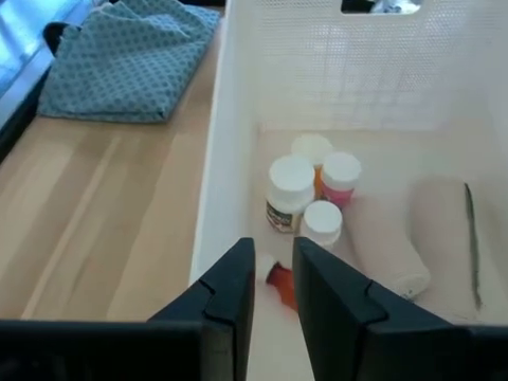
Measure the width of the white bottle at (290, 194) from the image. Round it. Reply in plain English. The estimated width of the white bottle at (290, 194) is 5 centimeters.
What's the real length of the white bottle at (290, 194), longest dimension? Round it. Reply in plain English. From one end to the other, the white bottle at (290, 194) is roughly 9 centimeters.
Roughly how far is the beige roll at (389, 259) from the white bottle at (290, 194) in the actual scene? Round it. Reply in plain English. Straight-line distance, the beige roll at (389, 259) to the white bottle at (290, 194): 12 centimeters.
